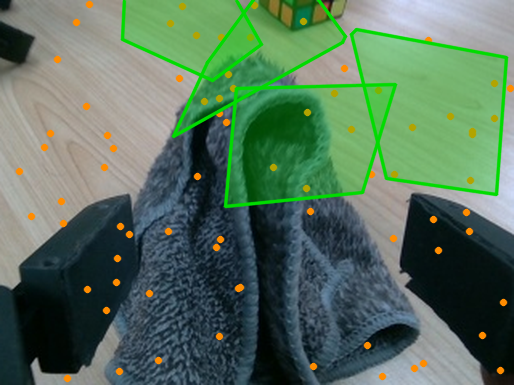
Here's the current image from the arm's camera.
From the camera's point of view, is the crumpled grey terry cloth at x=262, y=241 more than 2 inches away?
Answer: Yep
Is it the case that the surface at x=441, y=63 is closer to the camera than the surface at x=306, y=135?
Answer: Nope
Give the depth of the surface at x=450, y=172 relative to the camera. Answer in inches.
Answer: 8.2 inches
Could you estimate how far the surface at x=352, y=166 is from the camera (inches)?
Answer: 8.2 inches
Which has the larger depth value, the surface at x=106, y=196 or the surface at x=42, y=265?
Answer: The surface at x=106, y=196
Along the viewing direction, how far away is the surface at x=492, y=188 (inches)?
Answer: 8.0 inches
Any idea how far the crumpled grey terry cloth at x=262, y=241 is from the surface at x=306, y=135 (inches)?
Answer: 1.3 inches
